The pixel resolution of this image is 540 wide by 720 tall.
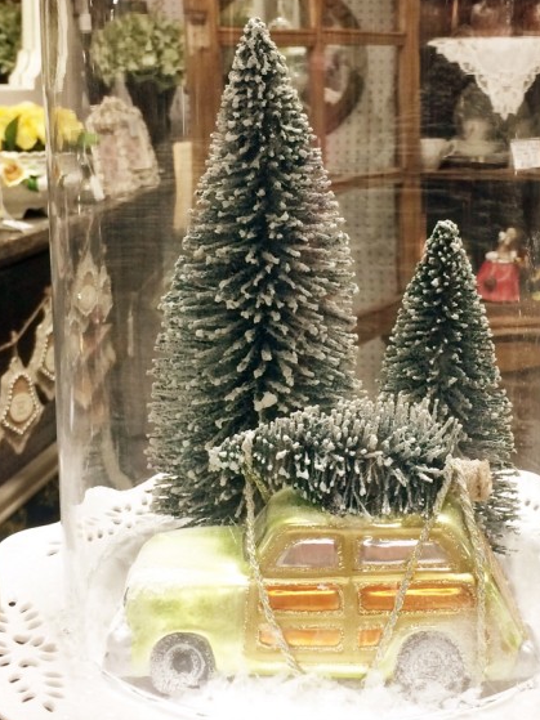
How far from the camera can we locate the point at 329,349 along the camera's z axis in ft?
2.19

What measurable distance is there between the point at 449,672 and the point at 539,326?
0.88 ft

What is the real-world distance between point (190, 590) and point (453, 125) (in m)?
0.36

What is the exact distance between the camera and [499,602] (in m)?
0.59

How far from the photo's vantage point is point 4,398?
71.4 inches

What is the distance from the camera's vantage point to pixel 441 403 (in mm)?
673

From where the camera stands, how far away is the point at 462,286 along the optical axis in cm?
68

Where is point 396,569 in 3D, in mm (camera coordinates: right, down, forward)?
(65, 107, 574)

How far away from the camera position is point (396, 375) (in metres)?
0.68

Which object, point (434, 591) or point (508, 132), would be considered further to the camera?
point (508, 132)

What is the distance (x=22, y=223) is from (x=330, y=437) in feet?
4.93

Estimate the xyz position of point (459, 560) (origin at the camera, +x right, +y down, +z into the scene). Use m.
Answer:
(0.10, 0.10, 0.58)

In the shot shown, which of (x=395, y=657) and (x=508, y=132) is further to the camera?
(x=508, y=132)

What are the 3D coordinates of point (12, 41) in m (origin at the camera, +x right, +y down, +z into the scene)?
(-0.56, -0.69, 2.42)

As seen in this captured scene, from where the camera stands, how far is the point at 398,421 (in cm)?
62

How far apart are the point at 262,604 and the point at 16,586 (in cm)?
19

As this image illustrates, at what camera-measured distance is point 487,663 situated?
1.89 feet

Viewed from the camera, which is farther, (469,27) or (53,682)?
(469,27)

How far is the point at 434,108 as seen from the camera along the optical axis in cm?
74

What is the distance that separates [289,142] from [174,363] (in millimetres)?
154

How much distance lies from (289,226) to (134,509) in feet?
0.76
